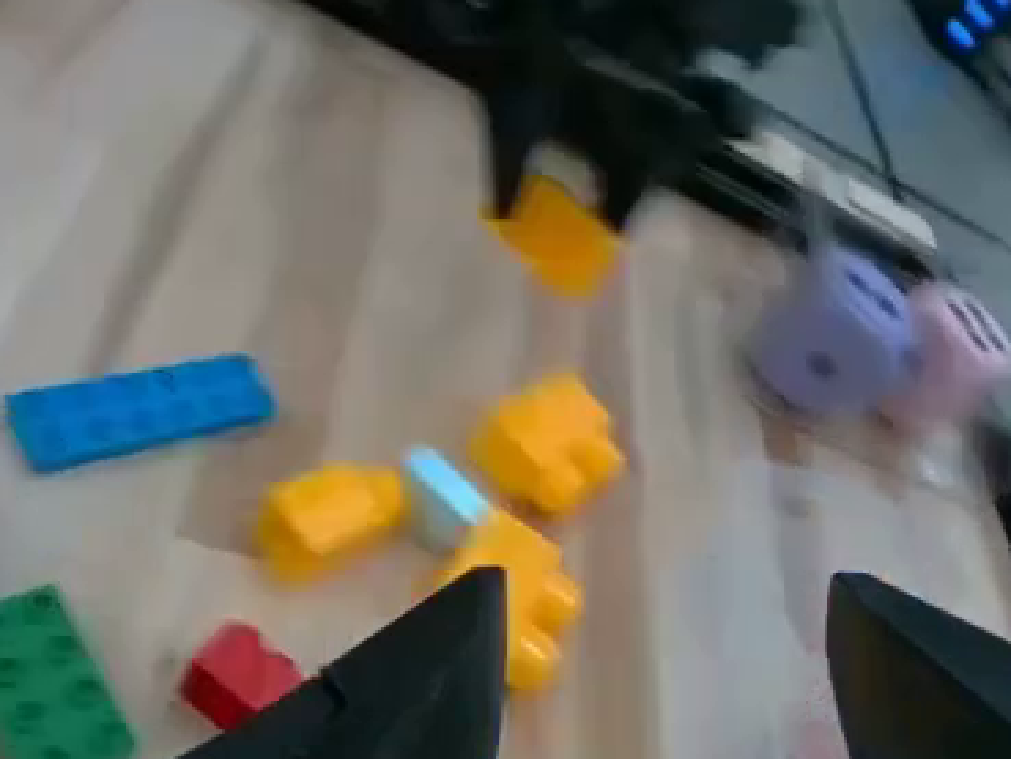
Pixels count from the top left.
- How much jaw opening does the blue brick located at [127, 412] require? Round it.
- 3 centimeters
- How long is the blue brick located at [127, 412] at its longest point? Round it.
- 9 centimeters
